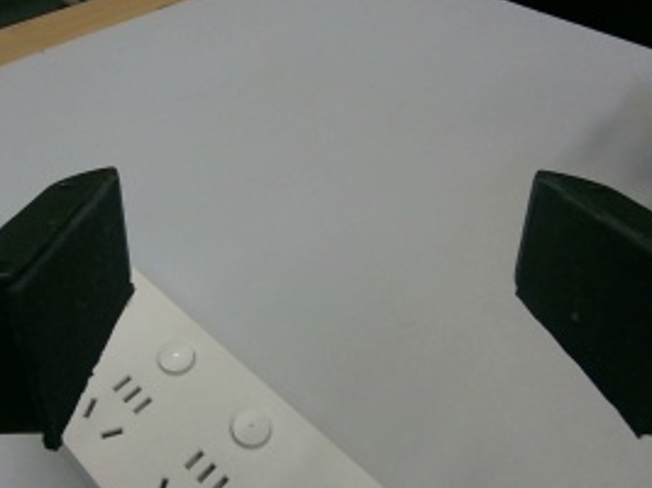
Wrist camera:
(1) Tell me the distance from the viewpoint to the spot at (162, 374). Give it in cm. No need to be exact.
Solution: 21
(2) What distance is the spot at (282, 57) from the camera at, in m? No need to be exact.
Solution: 0.44
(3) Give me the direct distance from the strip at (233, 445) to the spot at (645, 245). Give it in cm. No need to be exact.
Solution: 16
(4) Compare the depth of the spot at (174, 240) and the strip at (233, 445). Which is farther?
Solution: spot at (174, 240)
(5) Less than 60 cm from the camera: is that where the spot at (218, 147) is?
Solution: yep
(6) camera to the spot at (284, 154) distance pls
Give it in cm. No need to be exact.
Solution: 36
